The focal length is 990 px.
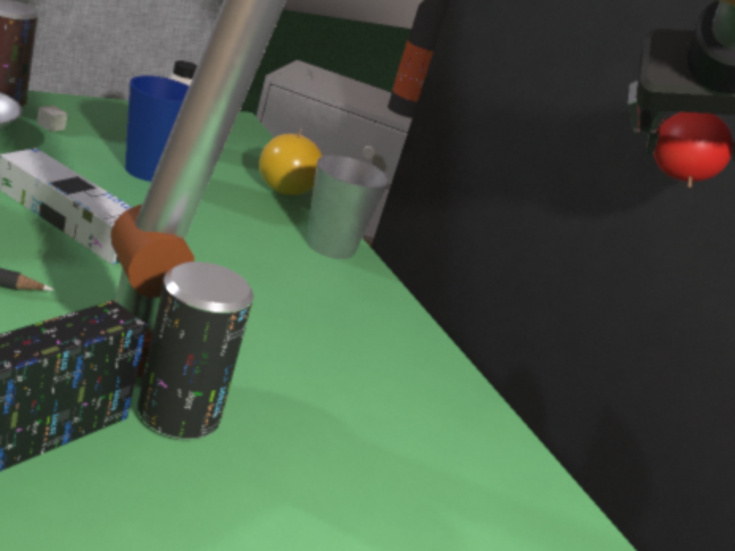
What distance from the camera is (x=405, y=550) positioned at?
703 mm

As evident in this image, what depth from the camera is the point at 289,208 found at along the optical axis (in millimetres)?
1168

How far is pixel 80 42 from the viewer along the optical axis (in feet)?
4.834

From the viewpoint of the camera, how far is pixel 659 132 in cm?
95.0

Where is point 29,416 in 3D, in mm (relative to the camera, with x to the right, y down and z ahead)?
(-226, 95, 643)

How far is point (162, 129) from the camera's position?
108.9 cm

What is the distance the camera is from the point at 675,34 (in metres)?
0.841

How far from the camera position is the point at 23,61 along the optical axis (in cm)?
117.1

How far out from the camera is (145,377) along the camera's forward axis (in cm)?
72.7

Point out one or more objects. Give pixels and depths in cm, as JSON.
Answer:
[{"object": "cup", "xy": [343, 204], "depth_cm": 104.5}, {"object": "can", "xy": [194, 350], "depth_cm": 69.3}]
